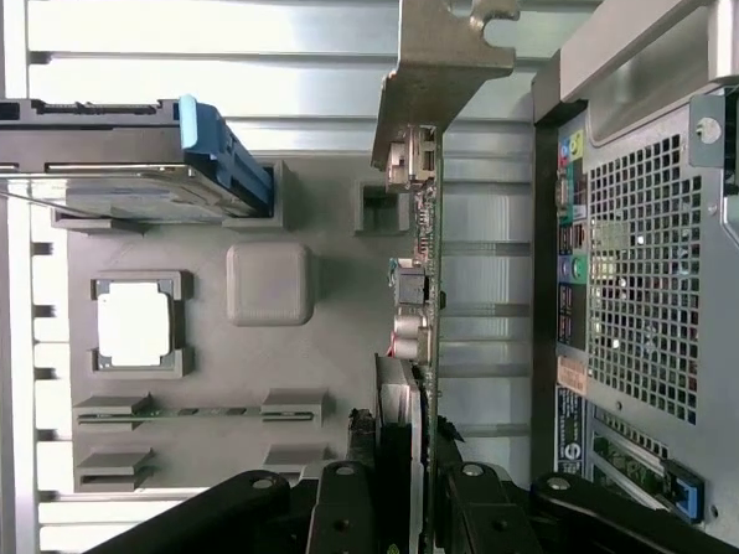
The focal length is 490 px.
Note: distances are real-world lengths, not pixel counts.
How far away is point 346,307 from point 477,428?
0.12 m

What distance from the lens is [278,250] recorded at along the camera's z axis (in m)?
0.17

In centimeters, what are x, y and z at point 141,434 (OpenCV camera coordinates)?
(-14.4, 9.9, 30.6)

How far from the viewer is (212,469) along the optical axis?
308mm

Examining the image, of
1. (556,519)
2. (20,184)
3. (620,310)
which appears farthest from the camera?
(620,310)

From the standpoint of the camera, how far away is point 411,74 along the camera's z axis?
0.11 metres

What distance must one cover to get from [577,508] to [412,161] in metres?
0.09

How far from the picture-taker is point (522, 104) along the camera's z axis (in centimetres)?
31.5

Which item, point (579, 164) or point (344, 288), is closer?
point (579, 164)

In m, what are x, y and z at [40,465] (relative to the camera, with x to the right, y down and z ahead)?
(-0.213, 0.122, 0.314)

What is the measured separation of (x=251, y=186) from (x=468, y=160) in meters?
0.15

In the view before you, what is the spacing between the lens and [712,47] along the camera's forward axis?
160 mm

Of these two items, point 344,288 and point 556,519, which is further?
point 344,288

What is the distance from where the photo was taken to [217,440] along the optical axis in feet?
1.01

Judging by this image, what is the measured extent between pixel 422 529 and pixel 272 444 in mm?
207

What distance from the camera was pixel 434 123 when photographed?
0.13m

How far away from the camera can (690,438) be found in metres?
0.18

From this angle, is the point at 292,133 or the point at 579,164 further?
the point at 292,133

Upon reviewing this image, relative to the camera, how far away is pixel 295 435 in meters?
0.31

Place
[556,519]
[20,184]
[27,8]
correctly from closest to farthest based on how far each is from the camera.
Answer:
1. [556,519]
2. [20,184]
3. [27,8]

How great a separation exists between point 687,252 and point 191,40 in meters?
0.30

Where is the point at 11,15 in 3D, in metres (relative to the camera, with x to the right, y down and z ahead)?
(-0.225, -0.165, 0.311)

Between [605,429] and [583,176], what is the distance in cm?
14.3
